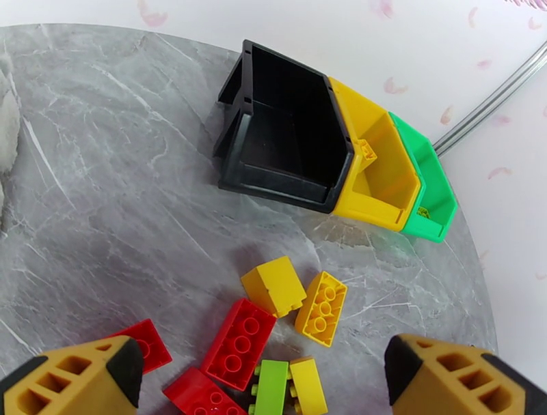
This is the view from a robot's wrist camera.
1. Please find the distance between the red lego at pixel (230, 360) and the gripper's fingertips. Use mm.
112
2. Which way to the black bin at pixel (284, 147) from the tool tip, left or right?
right
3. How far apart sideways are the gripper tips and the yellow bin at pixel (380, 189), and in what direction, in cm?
right: 16
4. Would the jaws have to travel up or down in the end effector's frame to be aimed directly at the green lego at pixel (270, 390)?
down
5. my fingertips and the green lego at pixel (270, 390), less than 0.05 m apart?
no
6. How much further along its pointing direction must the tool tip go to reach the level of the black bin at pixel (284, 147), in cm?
28
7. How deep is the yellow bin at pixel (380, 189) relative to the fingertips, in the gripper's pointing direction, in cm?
29
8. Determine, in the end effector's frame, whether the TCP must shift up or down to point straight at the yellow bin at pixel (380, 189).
down
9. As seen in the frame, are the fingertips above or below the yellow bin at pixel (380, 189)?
below
